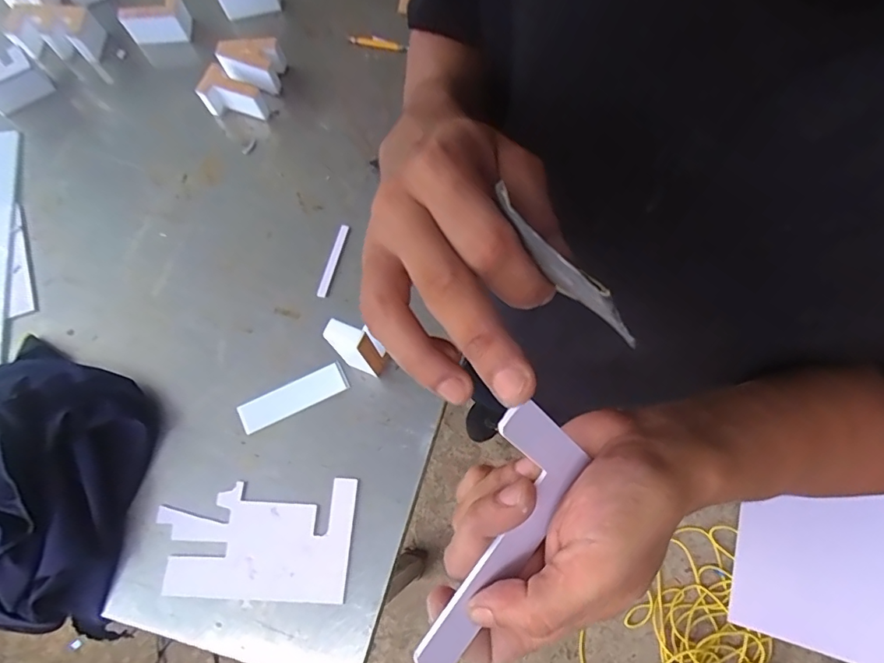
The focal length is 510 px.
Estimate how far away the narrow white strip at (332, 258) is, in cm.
69.4
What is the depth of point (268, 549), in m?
0.60
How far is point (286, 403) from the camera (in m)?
0.64
